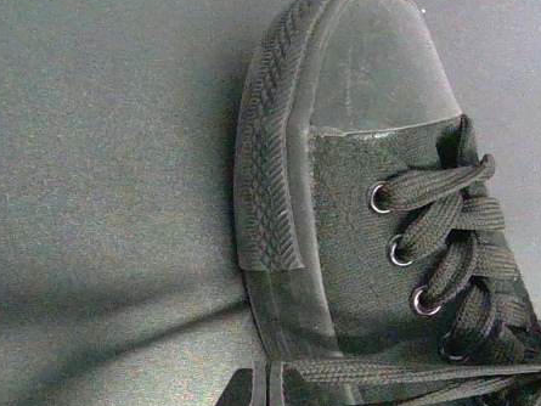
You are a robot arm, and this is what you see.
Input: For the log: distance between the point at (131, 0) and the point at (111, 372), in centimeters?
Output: 10.2 centimeters
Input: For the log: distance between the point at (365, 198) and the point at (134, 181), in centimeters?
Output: 6.2 centimeters
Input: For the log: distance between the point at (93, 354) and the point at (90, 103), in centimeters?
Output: 6.3 centimeters
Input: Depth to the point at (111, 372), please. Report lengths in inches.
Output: 4.5 inches
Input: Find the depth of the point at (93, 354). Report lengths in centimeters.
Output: 11.2 centimeters
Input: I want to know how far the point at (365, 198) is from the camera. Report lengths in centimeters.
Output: 13.1 centimeters
